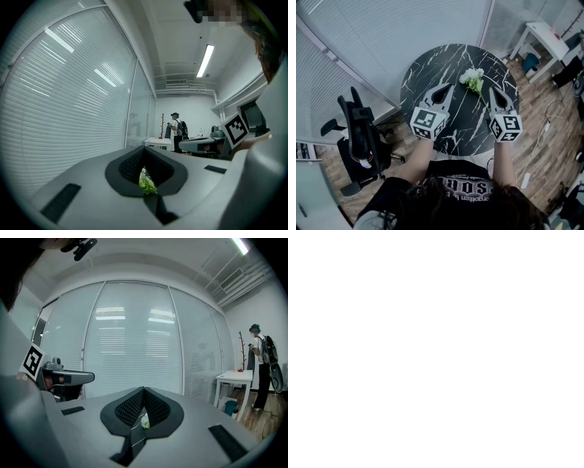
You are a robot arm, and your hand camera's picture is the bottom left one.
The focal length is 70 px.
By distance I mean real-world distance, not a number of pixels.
- Distance between the spot at pixel (115, 298) and the spot at pixel (201, 321) please
A rough figure will do.
- Straight-line distance, the spot at pixel (115, 298) to the spot at pixel (201, 321): 134 cm.
- Which is farther from the spot the photo was taken from, the spot at pixel (201, 321) or the spot at pixel (134, 352)?
- Of the spot at pixel (201, 321) and the spot at pixel (134, 352), the one farther from the camera is the spot at pixel (201, 321).
- what depth is the spot at pixel (115, 298) at
A rough figure will do.
- The spot at pixel (115, 298) appears at a camera distance of 69 cm.
- Find the depth of the spot at pixel (183, 360). A rough figure will do.
- Seen from the camera, the spot at pixel (183, 360) lies at a depth of 72 cm.
- Distance of the spot at pixel (83, 351) from the lens? A rough figure will do.
- The camera sees the spot at pixel (83, 351) at a depth of 54 cm.
- the depth at the spot at pixel (144, 337)? A rough figure will do.
- The camera sees the spot at pixel (144, 337) at a depth of 71 cm.
- Please compute the straight-line distance between the spot at pixel (83, 351) and the spot at pixel (144, 337). A rough figure will do.
- The segment joining the spot at pixel (83, 351) and the spot at pixel (144, 337) has a length of 65 cm.
- How far away does the spot at pixel (172, 377) sit from the point where this was shot? A rough figure will do.
- Seen from the camera, the spot at pixel (172, 377) lies at a depth of 71 cm.
